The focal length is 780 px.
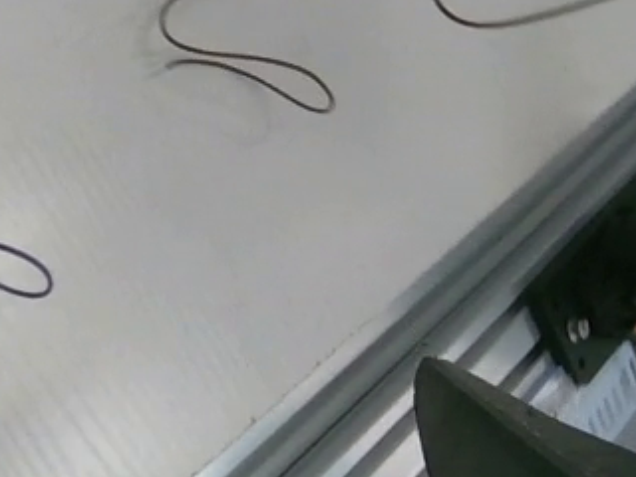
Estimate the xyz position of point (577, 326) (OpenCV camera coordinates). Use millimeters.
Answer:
(150, 53, 482)

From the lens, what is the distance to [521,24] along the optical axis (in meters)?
0.507

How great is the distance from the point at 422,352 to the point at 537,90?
0.195 m

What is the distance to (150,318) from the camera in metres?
0.309

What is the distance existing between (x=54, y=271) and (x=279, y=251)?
11.0 cm

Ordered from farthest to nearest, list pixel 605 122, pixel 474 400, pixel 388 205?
1. pixel 605 122
2. pixel 388 205
3. pixel 474 400

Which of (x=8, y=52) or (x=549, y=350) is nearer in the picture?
(x=8, y=52)

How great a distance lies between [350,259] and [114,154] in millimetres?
132

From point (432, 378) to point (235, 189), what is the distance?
0.213 metres

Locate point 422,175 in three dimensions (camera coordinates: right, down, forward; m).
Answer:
(0.054, -0.033, 0.429)

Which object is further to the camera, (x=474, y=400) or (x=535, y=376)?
(x=535, y=376)

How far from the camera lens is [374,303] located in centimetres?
39.4

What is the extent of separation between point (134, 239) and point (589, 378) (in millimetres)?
306

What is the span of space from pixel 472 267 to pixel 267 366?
153 mm

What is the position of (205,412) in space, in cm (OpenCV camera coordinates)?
(-4.7, 7.3, 32.0)

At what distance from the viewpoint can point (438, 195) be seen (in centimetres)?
43.6

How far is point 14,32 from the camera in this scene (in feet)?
0.946

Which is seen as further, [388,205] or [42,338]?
[388,205]

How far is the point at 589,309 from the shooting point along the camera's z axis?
0.493m

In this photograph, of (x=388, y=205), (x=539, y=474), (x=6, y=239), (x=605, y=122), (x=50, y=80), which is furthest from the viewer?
(x=605, y=122)

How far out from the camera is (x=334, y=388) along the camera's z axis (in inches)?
14.59

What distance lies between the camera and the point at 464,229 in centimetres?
44.7

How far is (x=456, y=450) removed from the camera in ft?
0.429
